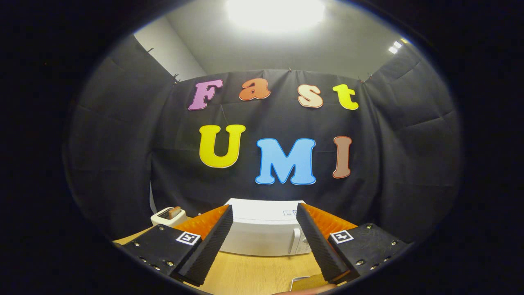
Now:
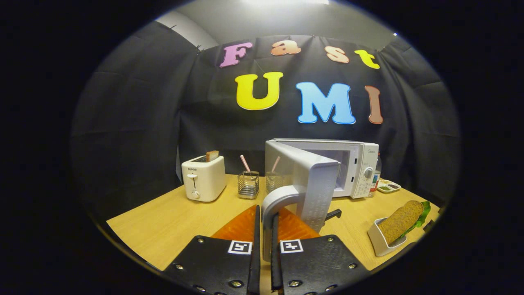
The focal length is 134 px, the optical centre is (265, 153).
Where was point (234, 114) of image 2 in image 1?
[198, 166]
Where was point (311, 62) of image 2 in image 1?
[279, 109]
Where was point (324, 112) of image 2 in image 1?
[283, 173]
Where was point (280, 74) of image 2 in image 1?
[242, 128]
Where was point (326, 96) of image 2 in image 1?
[286, 155]
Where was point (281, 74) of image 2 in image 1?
[243, 128]
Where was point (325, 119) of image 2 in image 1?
[282, 181]
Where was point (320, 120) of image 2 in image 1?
[277, 181]
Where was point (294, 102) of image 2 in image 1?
[253, 161]
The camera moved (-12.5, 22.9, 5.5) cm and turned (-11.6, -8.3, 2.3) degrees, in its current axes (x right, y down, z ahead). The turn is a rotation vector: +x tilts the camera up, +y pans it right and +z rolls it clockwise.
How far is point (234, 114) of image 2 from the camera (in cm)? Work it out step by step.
Same point in image 1: (198, 166)
Lens distortion: too large to triangulate
Estimated depth: about 77.1 cm
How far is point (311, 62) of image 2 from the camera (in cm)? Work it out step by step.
Same point in image 1: (279, 109)
Lens distortion: too large to triangulate
Estimated depth: about 66.0 cm
